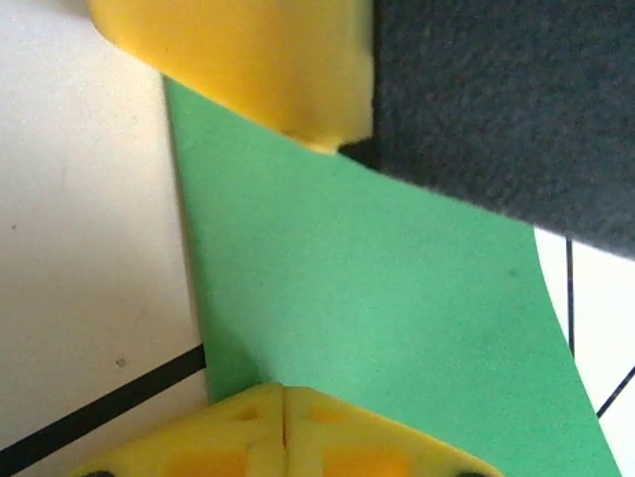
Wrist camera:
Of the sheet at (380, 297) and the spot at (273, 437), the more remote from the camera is the sheet at (380, 297).
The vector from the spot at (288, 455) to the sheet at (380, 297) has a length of 4.7 cm.
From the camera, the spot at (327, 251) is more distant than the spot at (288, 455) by 2.9 cm.
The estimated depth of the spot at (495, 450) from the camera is 15.1 cm.
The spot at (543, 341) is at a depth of 16.3 cm.
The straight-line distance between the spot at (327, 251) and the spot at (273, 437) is 3.6 cm.
